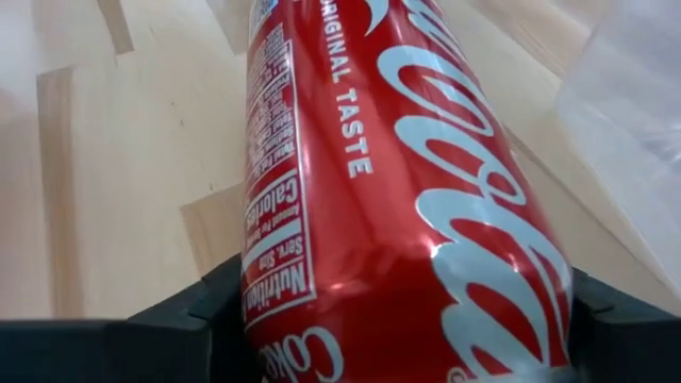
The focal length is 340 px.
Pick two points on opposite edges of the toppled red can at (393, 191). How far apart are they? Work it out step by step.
Physical size ≈ 5.9 cm
Opposite edges: (247, 191), (530, 191)
Apparent size = 530 − 247 = 283 px
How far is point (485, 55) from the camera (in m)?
0.174
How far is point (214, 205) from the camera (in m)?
0.126
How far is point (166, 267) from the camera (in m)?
0.113
